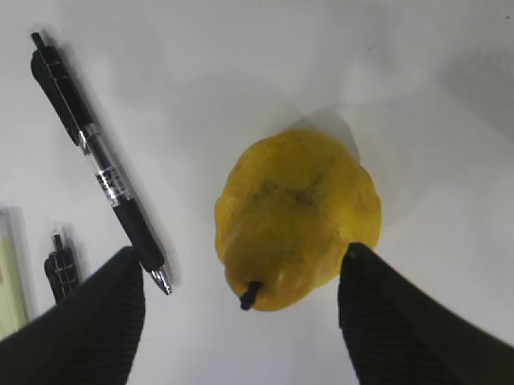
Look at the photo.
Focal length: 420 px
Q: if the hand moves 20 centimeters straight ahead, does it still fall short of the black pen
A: No
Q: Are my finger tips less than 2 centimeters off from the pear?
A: No
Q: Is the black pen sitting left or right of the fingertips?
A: That's left.
